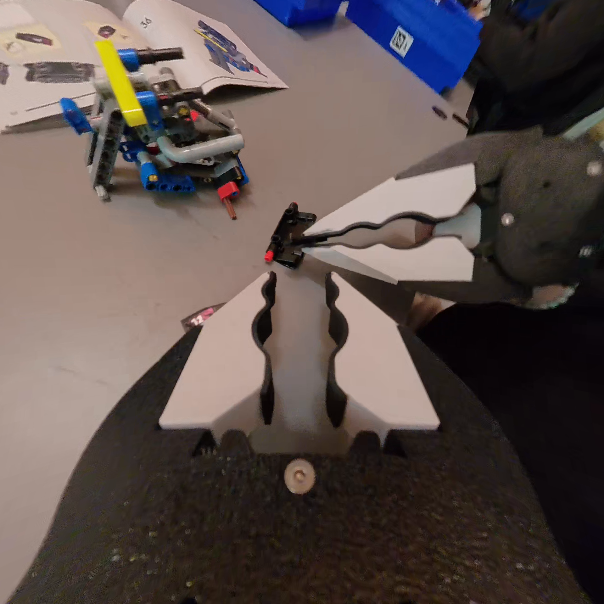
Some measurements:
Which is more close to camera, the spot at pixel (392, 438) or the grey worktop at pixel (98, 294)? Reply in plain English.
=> The spot at pixel (392, 438) is closer.
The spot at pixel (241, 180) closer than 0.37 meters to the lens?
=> yes
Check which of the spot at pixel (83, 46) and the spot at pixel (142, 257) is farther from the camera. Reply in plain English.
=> The spot at pixel (83, 46), by depth.
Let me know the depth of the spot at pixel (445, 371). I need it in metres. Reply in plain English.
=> Its depth is about 0.077 meters.
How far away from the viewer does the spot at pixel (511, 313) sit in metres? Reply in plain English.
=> Depth: 0.205 meters.
